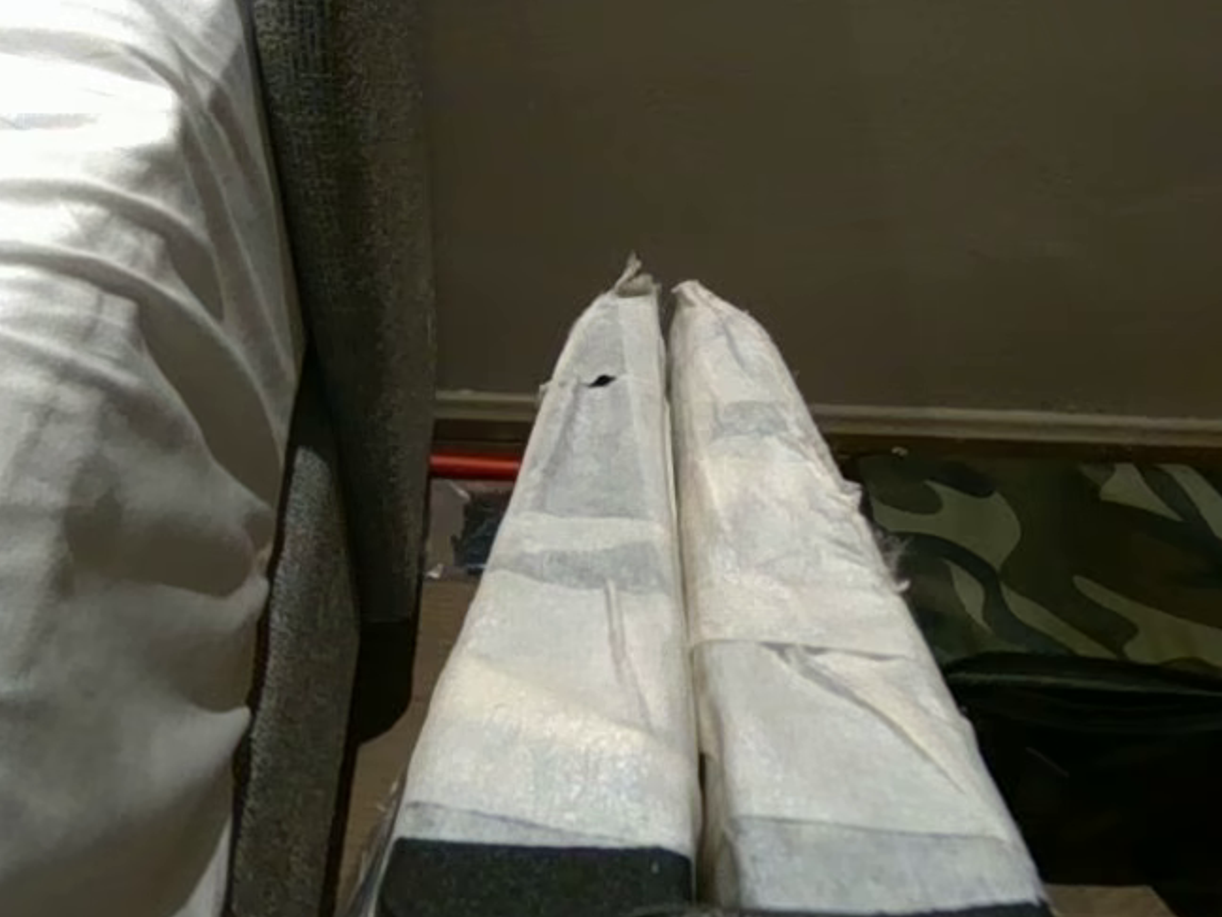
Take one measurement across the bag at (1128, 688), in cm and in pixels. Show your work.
True size ~ 27.1 cm
Opposite edges: (1118, 883), (1141, 466)
Size in pixels = sqrt((1141 - 1118)**2 + (883 - 466)**2) = 418 px
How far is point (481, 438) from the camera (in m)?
1.02
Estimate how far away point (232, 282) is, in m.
0.47
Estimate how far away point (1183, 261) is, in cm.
88.0
